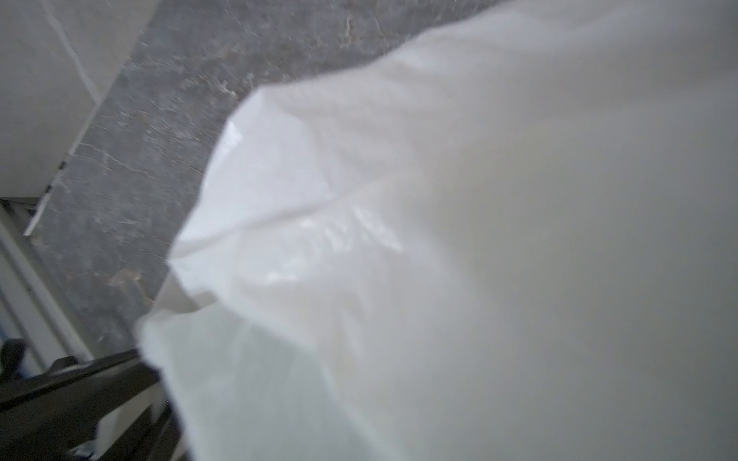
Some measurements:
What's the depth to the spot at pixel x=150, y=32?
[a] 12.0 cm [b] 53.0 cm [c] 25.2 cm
c

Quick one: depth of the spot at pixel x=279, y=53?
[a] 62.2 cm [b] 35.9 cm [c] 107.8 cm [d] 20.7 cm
d

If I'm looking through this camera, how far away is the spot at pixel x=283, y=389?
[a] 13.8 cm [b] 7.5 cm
a

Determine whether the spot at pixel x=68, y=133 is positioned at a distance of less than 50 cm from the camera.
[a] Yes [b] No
a

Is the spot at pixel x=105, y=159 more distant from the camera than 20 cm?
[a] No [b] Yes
b

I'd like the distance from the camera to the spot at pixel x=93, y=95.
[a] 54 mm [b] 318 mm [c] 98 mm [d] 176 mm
b

